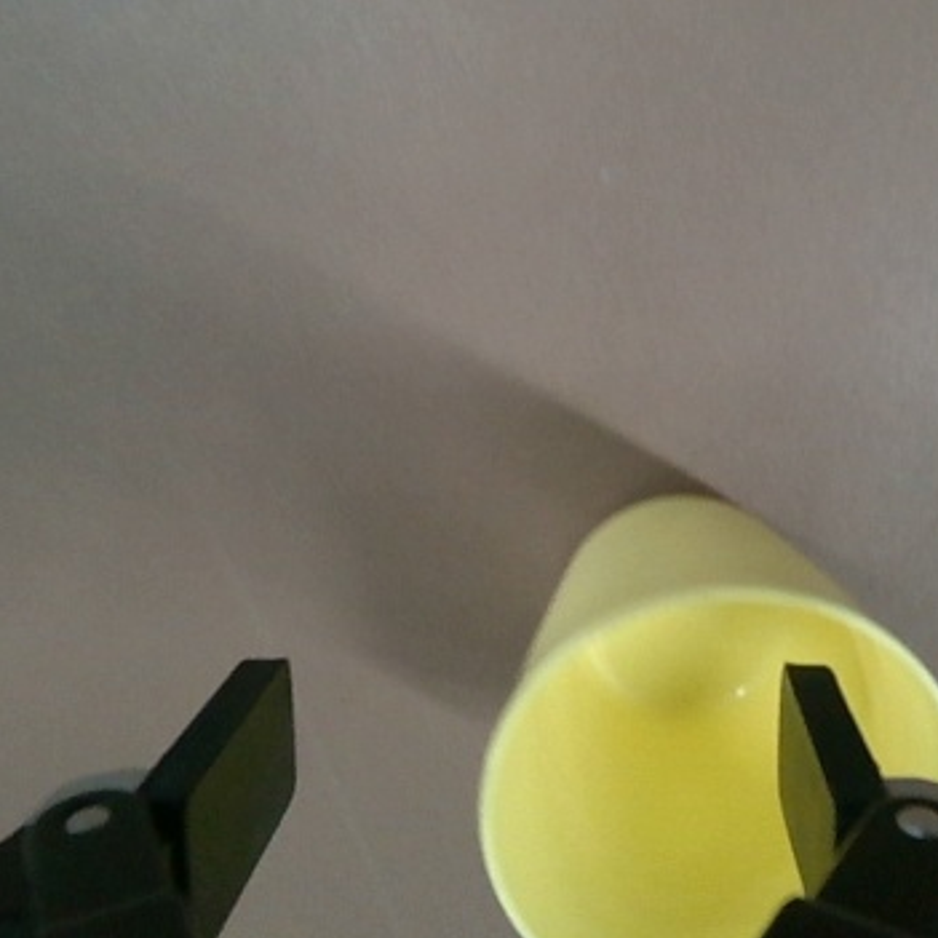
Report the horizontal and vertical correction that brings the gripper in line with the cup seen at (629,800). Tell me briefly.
1.6 cm right and 3.1 cm down.
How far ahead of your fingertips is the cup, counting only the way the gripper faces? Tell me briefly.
Looks like 3.9 cm.
